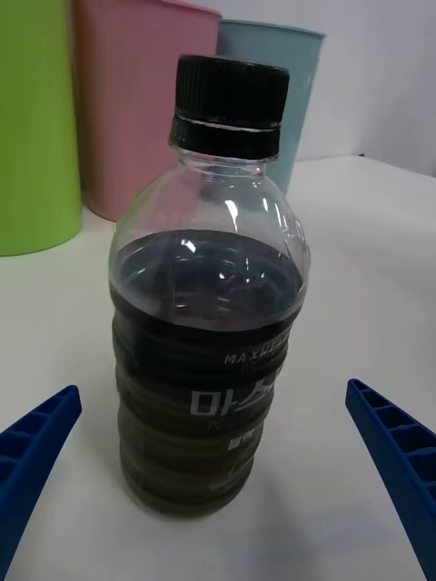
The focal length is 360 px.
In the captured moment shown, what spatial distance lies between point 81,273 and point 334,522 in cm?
28.1

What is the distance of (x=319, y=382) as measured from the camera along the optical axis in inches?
9.97

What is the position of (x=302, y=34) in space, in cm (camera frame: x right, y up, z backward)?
(10.2, 30.7, -42.1)

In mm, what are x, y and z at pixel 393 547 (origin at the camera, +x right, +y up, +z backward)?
(84, -121, -168)

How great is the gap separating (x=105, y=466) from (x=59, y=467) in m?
0.023

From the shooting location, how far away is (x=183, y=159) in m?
0.100

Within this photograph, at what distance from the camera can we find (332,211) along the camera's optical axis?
563mm

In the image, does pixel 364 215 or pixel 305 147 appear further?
pixel 305 147

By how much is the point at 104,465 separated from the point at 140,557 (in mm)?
49

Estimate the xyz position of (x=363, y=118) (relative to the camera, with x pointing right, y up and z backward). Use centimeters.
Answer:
(36.7, 43.5, -88.4)

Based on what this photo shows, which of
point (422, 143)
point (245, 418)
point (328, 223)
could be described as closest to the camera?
point (245, 418)

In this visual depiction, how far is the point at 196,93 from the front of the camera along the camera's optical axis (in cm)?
8.9

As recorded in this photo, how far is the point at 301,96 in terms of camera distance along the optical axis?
47.3 cm

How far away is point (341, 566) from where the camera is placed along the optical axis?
6.26 inches

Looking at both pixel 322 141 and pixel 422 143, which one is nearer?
pixel 322 141

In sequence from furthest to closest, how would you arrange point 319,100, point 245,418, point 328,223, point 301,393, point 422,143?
point 422,143 > point 319,100 > point 328,223 > point 301,393 > point 245,418

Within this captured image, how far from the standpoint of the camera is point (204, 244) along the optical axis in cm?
10.1

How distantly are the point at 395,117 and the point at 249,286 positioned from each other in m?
1.094

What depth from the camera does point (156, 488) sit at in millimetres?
154

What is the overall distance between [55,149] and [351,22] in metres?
0.675

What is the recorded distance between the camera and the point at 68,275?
1.098 ft

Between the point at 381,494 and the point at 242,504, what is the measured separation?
2.96 inches

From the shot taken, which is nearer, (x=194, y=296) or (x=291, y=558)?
(x=194, y=296)
